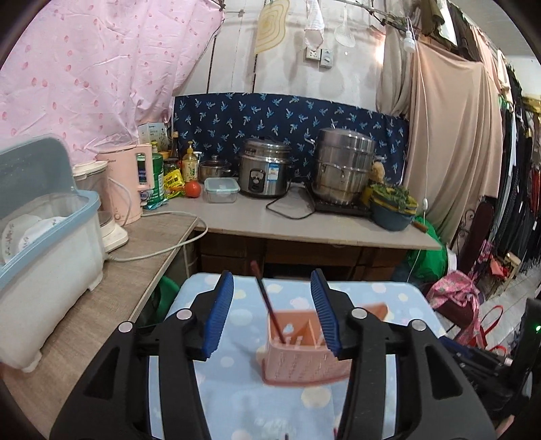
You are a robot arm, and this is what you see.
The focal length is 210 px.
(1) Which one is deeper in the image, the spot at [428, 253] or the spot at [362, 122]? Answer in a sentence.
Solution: The spot at [362, 122] is more distant.
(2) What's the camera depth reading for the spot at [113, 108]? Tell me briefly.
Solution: About 52.0cm from the camera.
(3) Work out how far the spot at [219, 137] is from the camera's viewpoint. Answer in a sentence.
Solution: It's 112.8cm away.
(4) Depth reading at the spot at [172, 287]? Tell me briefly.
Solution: 66.4cm or so.
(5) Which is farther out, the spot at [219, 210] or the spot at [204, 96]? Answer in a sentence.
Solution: The spot at [204, 96] is the farther one.
